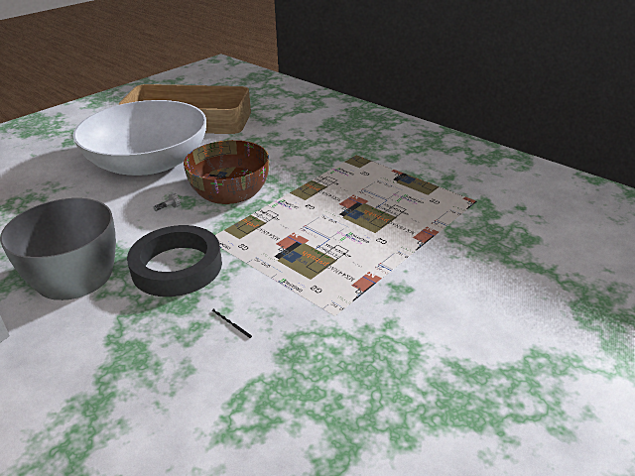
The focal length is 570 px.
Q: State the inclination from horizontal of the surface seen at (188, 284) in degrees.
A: Roughly 90°
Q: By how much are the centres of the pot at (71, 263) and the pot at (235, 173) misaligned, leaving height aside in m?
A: Roughly 0.248 m
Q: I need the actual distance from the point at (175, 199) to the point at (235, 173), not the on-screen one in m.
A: Roughly 0.109 m
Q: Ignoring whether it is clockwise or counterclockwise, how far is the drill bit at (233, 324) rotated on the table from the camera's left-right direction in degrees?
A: Roughly 43°
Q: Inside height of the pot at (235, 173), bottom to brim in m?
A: Roughly 0.039 m
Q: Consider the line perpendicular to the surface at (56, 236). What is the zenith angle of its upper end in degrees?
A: Roughly 75°
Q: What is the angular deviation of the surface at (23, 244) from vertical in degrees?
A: Roughly 11°
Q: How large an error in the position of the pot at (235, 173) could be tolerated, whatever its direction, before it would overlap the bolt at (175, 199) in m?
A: Roughly 0.023 m
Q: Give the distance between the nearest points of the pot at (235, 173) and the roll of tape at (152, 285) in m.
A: Roughly 0.074 m
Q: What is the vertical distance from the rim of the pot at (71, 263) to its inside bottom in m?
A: Roughly 0.068 m
